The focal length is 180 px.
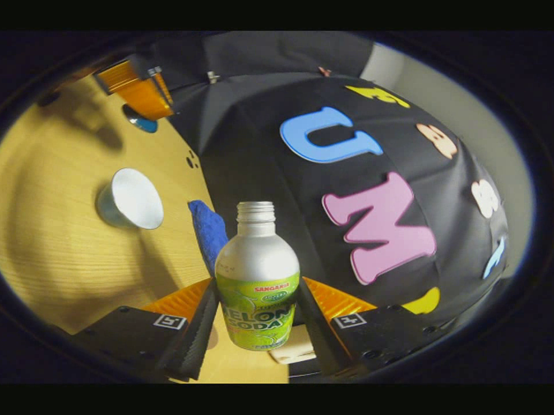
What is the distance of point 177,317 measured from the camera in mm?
61

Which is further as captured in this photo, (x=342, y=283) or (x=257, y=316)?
(x=342, y=283)

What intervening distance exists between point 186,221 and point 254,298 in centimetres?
29.0

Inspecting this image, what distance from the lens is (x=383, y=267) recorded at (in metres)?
0.43

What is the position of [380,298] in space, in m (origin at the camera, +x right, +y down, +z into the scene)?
(0.349, 0.317, 0.401)

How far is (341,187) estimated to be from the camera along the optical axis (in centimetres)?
51.0

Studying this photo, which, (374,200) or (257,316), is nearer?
(257,316)

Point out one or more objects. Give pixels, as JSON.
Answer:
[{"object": "teacup", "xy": [130, 199]}, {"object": "lid", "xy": [140, 123]}]

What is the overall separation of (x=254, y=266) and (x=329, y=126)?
633 millimetres

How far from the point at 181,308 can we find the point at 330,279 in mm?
466

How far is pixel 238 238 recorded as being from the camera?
12.1 centimetres

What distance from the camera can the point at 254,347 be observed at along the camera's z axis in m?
0.10

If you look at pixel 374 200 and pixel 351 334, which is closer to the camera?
pixel 351 334

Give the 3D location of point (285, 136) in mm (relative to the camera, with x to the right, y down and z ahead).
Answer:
(38, -287, 574)

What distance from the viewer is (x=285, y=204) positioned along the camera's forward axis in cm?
53.4

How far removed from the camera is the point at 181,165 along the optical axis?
0.42 metres

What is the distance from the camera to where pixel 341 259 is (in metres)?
0.46

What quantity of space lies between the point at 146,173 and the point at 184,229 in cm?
14.7
